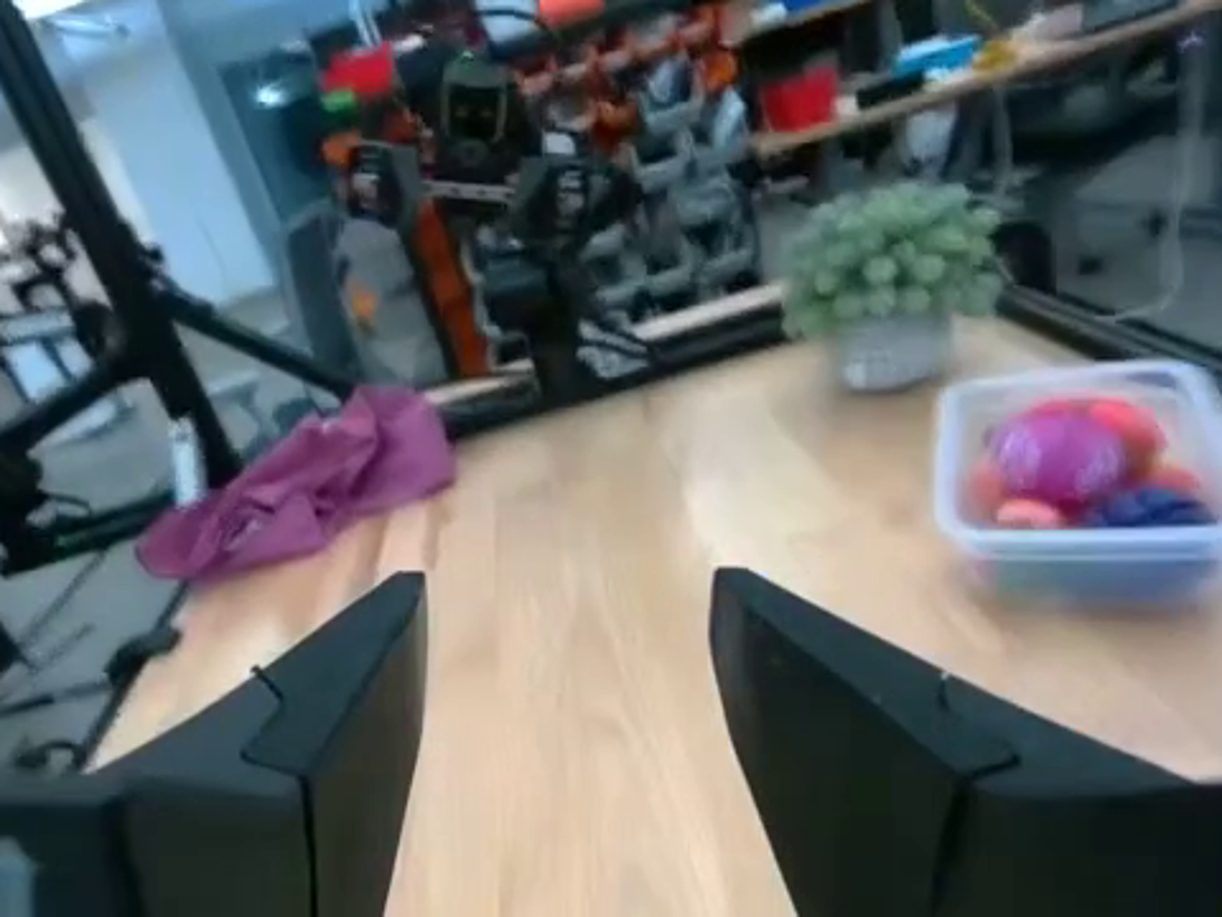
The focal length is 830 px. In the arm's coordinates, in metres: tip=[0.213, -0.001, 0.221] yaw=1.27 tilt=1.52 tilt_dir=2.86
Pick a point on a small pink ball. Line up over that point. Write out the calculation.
Small pink ball: at (1057, 449)
Where the gripper would land: below the picture
Error right in the picture ≈ 0.228 m
Error up in the picture ≈ 0.287 m
Picture right, in the arm's axes = (cos(yaw), sin(yaw)) = (cos(1.27), sin(1.27)) = (0.296, 0.955)
Picture up, in the arm's axes = (-sin(yaw), cos(yaw)) = (-0.955, 0.296)
Move = error right · picture right + error up · picture up = 0.228 · (0.296, 0.955) + 0.287 · (-0.955, 0.296) = (-0.207, 0.303) m
Target = tip + move = (0.213, -0.001) + (-0.207, 0.303) = (0.006, 0.302) m
Length of the move = √((-0.207)² + 0.303²) = 0.367 m
Lined up before moving (within 0.02 m)? 0.367 ≥ 0.02, so no
